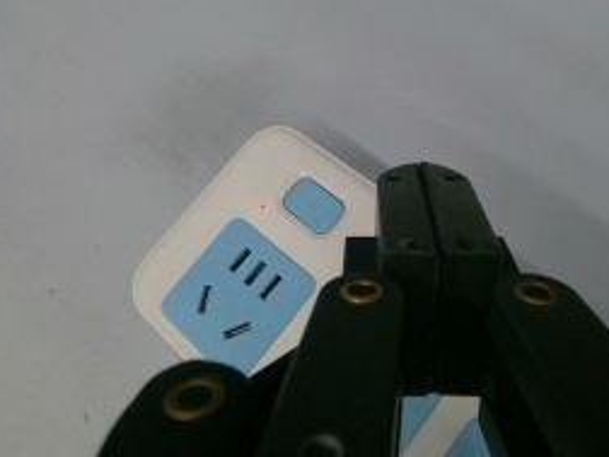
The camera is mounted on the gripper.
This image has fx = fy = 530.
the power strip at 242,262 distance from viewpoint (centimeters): 14.8
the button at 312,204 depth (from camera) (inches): 6.0
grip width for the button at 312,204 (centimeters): 1.1
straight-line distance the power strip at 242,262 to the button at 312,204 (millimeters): 26
